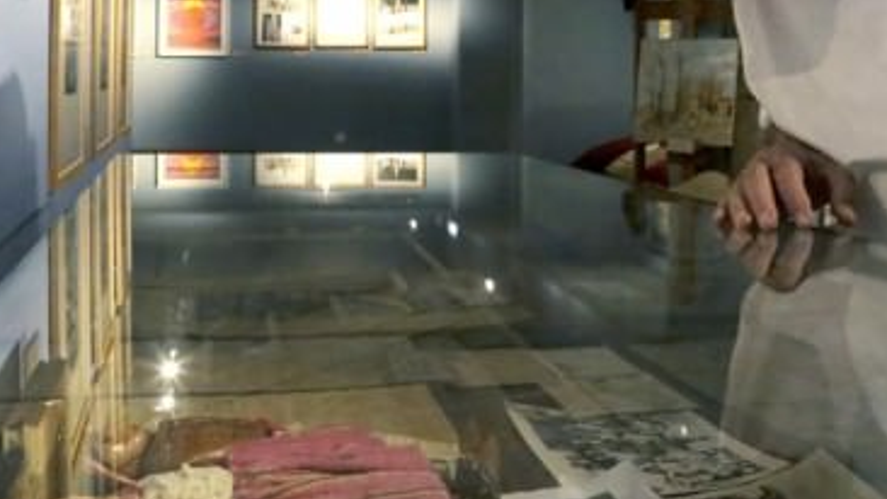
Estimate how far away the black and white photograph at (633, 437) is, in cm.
58.2
